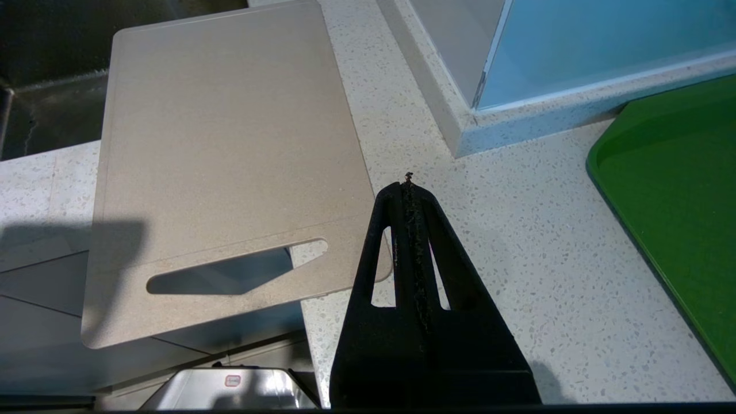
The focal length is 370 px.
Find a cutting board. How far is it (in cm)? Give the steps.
Pixel: (224, 143)
Edges: (96, 192), (357, 136)
Size in the image = √((357 − 96)² + (192 − 136)²) = 267 px
Real size ≈ 26.3 cm
Depth = focal length × real size ÷ size in the image = 370 × 26.3 ÷ 267 = 36.4 cm
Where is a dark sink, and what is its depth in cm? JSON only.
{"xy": [52, 115], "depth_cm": 69.5}
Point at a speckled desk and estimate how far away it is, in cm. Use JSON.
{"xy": [505, 241], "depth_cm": 33.1}
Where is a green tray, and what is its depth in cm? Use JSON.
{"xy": [672, 189], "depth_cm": 35.4}
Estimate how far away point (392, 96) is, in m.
0.411
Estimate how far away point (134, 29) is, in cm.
47.5
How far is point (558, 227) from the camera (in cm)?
33.6
